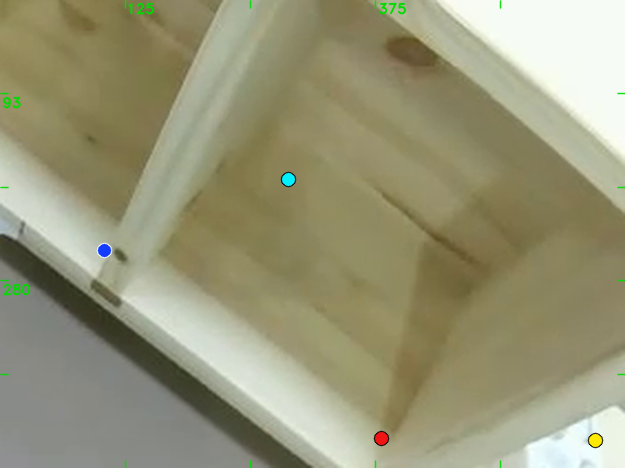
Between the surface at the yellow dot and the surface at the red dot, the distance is 16.8 centimetres.
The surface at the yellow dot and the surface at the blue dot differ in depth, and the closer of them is the surface at the blue dot.
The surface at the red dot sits 47.0 centimetres from the camera.
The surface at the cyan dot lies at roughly 53.7 centimetres from the camera.
